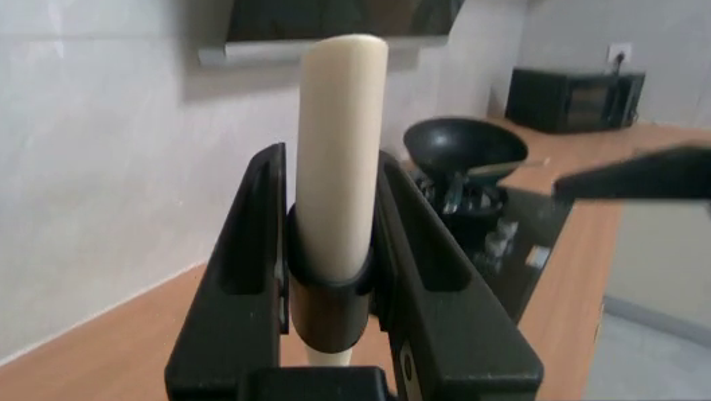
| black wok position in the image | (464, 148) |
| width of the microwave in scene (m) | 0.20 |
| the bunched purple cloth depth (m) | bunched purple cloth not found |
